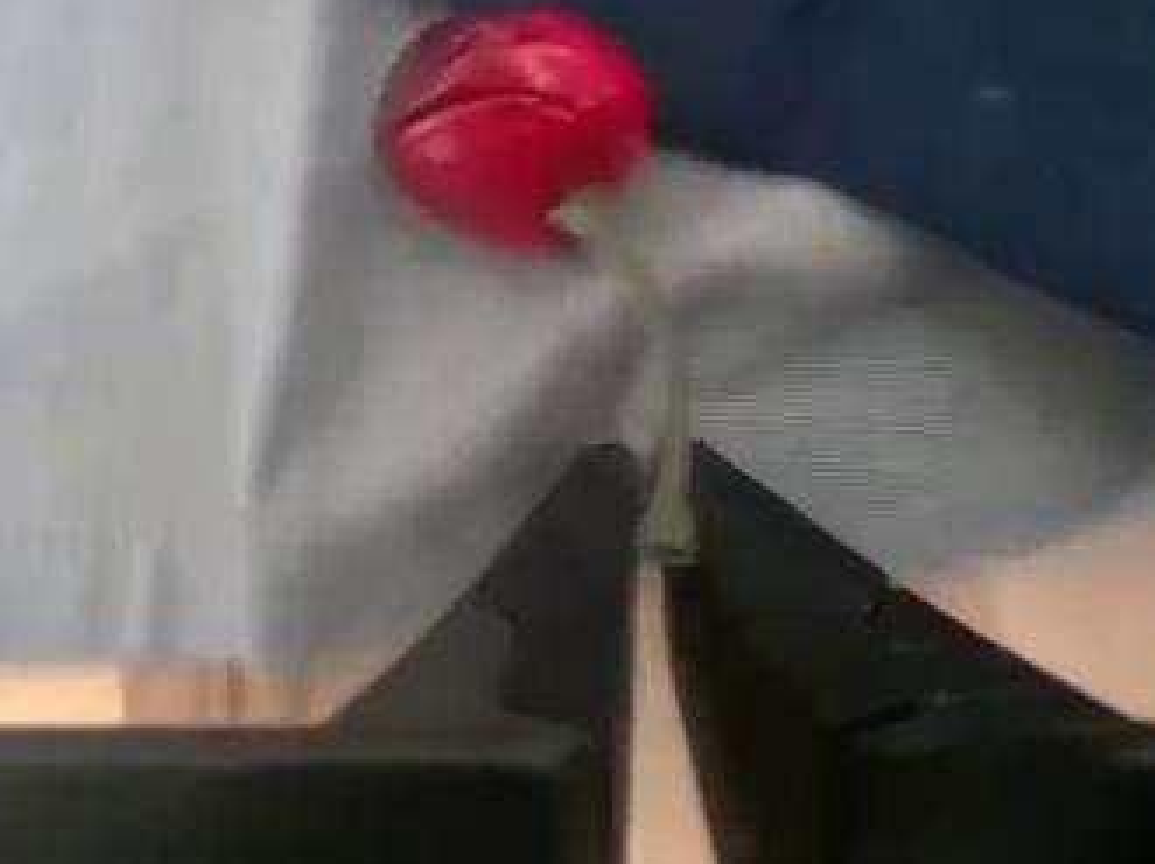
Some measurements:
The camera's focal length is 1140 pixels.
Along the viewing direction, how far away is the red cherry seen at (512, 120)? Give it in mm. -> Roughly 94 mm
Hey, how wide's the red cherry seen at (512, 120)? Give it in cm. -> Roughly 2.1 cm
